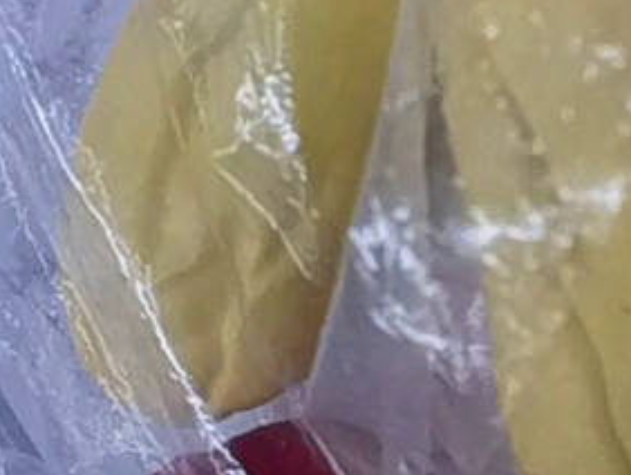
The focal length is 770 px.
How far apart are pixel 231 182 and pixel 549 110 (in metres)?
0.053

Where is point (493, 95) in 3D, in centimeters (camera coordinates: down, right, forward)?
(-1.6, 2.0, 8.5)

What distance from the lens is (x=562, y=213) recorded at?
0.266ft

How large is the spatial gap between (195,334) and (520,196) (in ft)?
0.200

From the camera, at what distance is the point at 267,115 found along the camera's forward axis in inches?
4.45

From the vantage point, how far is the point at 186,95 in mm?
119

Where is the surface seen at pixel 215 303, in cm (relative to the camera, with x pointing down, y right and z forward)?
(1.0, -1.6, 12.2)

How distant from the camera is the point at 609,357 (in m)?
0.079

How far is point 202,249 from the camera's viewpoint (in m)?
0.121

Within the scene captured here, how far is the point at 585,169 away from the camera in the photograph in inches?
3.14

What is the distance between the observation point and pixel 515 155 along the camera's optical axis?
84 millimetres

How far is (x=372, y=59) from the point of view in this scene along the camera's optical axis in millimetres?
110

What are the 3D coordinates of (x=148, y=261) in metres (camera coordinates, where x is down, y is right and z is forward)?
(0.004, -0.027, 0.124)

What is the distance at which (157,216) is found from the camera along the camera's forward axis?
12.3 centimetres
